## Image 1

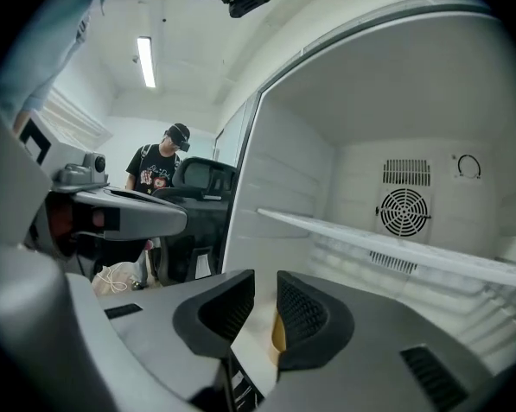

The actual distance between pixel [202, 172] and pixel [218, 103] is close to 385.6 centimetres.
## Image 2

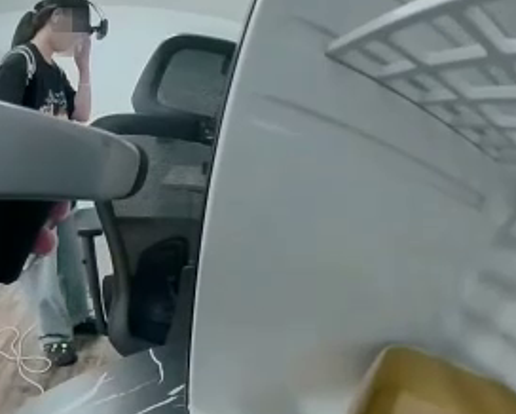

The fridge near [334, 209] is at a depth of 15.1 centimetres.
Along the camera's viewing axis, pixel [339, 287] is 15.7 centimetres out.
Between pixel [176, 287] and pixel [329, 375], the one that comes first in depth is pixel [329, 375].
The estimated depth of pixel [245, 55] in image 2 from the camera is 13.4 centimetres.
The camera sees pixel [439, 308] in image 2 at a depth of 18.1 centimetres.
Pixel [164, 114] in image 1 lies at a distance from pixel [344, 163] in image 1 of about 434.6 centimetres.
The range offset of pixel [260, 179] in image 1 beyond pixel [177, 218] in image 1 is 8.9 centimetres.
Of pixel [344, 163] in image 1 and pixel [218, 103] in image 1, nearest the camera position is pixel [344, 163] in image 1.
